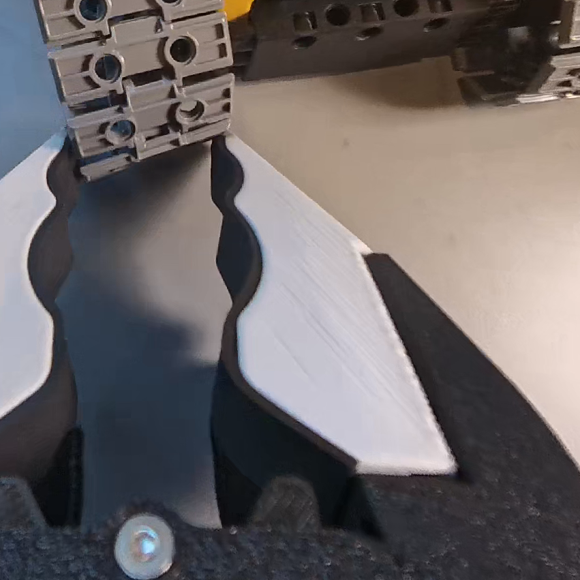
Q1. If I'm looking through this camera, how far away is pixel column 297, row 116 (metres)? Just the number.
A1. 0.160

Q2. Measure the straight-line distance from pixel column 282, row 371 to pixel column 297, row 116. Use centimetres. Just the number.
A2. 10.3

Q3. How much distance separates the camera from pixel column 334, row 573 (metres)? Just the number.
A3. 0.058

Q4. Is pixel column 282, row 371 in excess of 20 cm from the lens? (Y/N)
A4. N

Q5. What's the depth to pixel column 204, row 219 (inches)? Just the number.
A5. 6.0

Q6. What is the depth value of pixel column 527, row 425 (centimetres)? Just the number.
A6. 8.0

